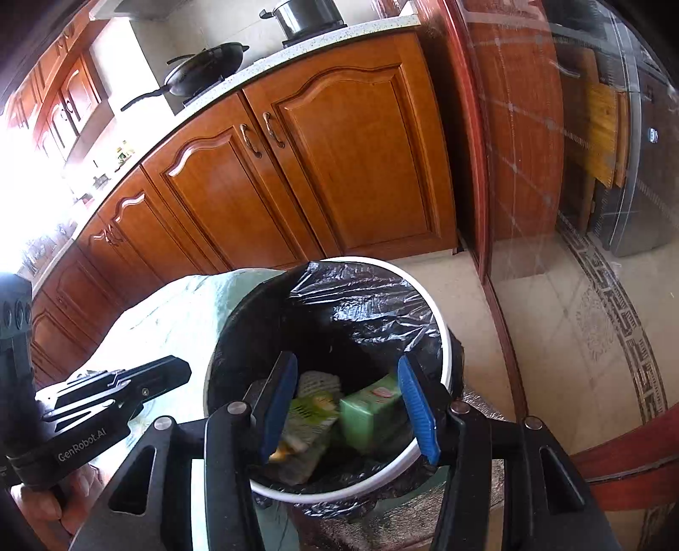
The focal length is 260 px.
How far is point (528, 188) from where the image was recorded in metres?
0.319

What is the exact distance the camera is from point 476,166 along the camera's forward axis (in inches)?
20.31

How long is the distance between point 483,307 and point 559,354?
1.392 ft

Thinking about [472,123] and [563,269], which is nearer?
[563,269]

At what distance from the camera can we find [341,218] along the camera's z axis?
2.576 feet

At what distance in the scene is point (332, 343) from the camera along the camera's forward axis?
0.251 m

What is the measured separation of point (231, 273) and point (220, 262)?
65.7 centimetres

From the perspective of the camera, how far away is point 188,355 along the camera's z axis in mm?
271

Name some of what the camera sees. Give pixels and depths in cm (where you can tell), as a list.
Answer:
- green carton (366,413)
- lined bin (441,339): 15.6 cm

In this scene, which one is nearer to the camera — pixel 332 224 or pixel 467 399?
pixel 467 399

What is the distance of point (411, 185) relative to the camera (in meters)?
0.679

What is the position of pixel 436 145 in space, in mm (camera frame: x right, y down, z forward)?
(238, -379, 574)

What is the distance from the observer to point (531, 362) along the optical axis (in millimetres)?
415

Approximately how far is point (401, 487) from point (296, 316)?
18.3cm

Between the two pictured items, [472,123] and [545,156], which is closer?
[545,156]

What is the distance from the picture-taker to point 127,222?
2.577 feet

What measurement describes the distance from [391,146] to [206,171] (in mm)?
548

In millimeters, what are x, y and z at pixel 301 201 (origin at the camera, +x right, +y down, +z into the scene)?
(-130, -268, 737)
